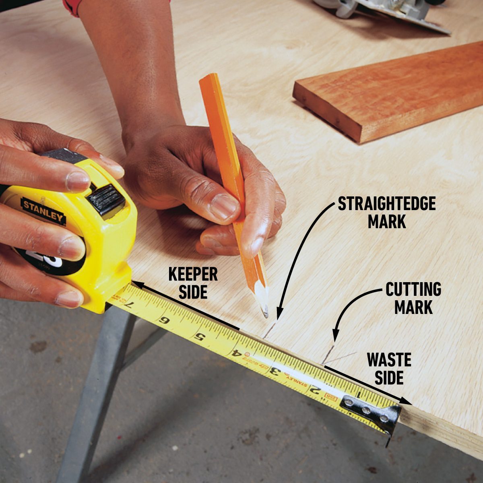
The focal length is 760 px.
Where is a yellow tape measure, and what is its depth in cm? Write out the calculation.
Position in the image: (263, 359)
Edge pixels: (118, 294), (395, 419)
Size in the image = √((395 - 118)² + (419 - 294)²) = 304 px
Actual size ≈ 18.3 cm
Depth = focal length × actual size / size in the image = 760 × 18.3 / 304 = 45.8 cm
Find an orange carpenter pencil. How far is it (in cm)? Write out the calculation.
Position in the image: (232, 180)
Edge pixels: (207, 75), (265, 317)
Size in the image = √((265 - 207)² + (317 - 75)²) = 249 px
Actual size ≈ 15.5 cm
Depth = focal length × actual size / size in the image = 760 × 15.5 / 249 = 47.3 cm
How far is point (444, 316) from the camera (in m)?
0.48
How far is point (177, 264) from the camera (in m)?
0.51
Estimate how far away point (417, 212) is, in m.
0.56
